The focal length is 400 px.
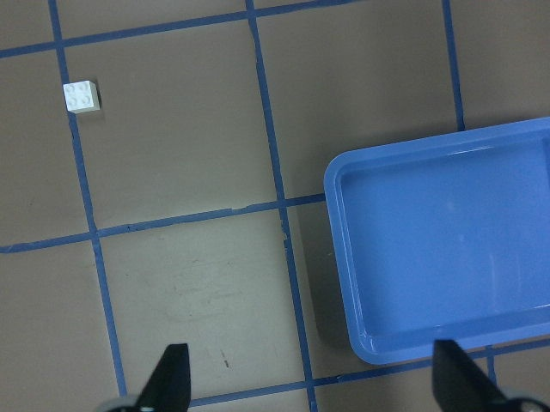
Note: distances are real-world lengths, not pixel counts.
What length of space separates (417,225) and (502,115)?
0.576 ft

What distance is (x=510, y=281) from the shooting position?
515mm

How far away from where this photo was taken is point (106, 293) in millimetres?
509

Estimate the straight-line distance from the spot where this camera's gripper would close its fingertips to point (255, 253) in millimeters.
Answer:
352

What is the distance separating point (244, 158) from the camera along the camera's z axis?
0.503 meters

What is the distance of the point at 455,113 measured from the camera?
1.652 ft

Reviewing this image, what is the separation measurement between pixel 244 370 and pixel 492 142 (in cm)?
42.6

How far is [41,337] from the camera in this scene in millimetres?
511

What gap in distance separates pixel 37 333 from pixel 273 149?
38.4 cm

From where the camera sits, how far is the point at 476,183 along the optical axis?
0.507 metres

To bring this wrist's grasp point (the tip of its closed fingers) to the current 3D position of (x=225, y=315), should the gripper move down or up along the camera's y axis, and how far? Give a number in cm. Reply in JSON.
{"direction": "down", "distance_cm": 8.2}

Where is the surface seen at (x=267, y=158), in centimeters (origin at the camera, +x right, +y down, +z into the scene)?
(-1.2, -6.2, 50.3)

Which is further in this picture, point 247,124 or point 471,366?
point 247,124

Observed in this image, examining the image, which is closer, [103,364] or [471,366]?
[471,366]

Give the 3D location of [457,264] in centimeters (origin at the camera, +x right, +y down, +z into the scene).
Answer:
(23.2, 7.4, 51.3)

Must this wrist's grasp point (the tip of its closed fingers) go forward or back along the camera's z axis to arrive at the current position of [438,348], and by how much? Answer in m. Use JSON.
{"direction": "back", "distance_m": 0.020}

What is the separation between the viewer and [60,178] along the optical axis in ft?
1.641

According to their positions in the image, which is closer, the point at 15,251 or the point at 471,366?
the point at 471,366

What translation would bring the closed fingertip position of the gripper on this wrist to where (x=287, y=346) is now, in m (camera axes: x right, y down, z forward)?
(0.001, 0.123, 0.357)

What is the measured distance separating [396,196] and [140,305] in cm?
35.6

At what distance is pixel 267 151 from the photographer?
50.3cm

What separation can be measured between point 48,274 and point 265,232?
0.925 ft

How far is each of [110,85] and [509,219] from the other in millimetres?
532

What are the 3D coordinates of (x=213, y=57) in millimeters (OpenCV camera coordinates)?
(-79, -188, 496)

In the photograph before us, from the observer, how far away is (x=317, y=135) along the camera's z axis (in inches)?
19.79
